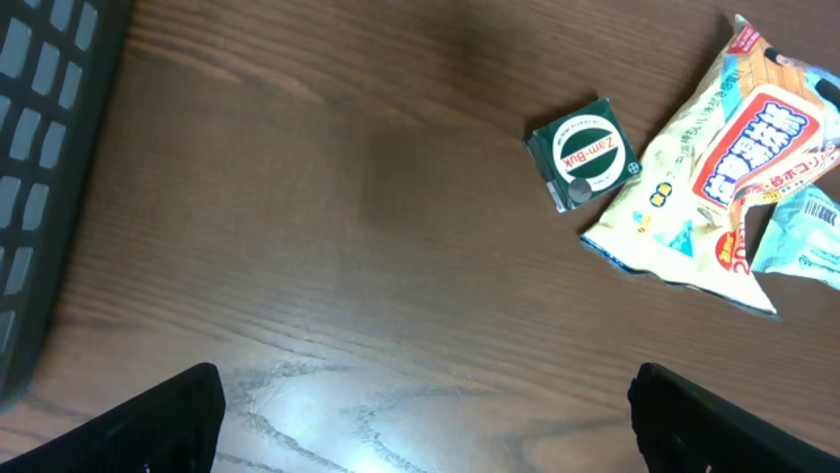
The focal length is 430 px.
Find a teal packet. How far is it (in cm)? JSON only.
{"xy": [801, 241], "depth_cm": 34.5}
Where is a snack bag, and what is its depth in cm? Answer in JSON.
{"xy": [742, 149], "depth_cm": 29.0}
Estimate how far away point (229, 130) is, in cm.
29.8
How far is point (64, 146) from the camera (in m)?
0.249
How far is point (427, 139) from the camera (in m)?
0.316
